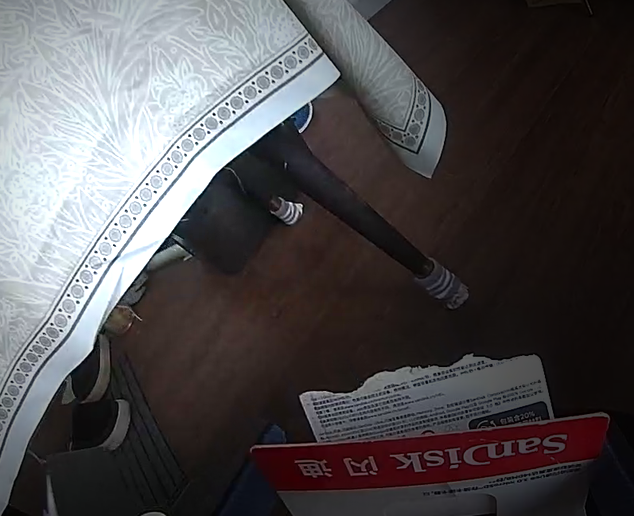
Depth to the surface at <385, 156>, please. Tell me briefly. 110.6 cm from the camera.
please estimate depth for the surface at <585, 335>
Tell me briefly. Depth: 56.7 cm.
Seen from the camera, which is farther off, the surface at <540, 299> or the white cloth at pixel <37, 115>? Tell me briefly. The surface at <540, 299> lies farther out.
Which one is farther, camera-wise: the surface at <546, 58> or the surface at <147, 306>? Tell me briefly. My answer is the surface at <147, 306>.
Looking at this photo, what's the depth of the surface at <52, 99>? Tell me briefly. Maybe 32.2 cm.
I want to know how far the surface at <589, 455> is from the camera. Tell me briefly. It's roughly 8.6 cm from the lens.
